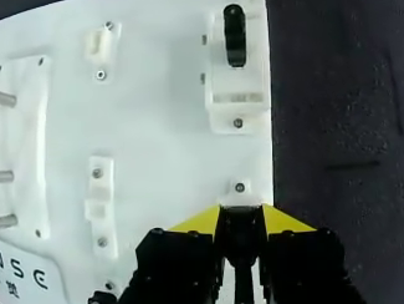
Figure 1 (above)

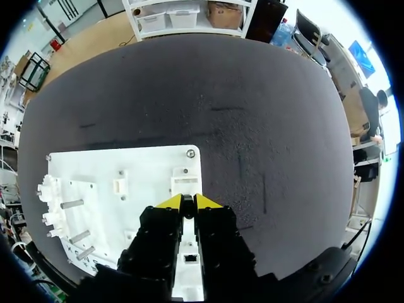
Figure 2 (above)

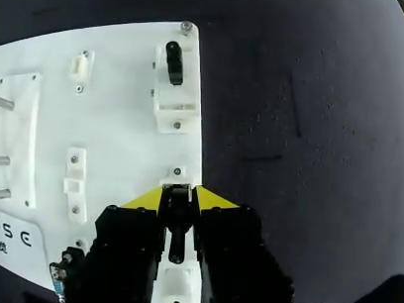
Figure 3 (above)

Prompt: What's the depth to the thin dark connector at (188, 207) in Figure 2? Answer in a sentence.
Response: Relative to the camera, the thin dark connector at (188, 207) in Figure 2 sits at a depth of 0.103 metres.

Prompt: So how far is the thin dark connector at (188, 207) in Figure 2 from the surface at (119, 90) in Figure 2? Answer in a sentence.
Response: The estimated distance from the surface at (119, 90) in Figure 2 to the thin dark connector at (188, 207) in Figure 2 is 0.188 metres.

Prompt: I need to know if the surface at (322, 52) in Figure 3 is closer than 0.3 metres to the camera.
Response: yes

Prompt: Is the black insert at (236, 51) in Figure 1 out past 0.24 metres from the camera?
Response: no

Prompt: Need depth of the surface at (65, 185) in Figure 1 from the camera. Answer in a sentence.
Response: In camera coordinates, the surface at (65, 185) in Figure 1 has a depth of 0.147 metres.

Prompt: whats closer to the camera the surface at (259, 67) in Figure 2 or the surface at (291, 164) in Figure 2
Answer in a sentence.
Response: In the comparison between the surface at (259, 67) in Figure 2 and the surface at (291, 164) in Figure 2, the closer to the camera is the surface at (291, 164) in Figure 2.

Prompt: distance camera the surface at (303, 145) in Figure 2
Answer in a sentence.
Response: The distance from the camera to the surface at (303, 145) in Figure 2 is 0.163 metres.

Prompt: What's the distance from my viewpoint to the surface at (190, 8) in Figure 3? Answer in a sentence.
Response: The distance between the lens and the surface at (190, 8) in Figure 3 is 0.160 metres.

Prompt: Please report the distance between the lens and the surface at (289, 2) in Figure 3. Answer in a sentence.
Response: The surface at (289, 2) in Figure 3 lies at roughly 0.171 metres from the camera.

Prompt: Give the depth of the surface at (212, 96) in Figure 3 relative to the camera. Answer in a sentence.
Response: The surface at (212, 96) in Figure 3 is at a depth of 0.161 metres.

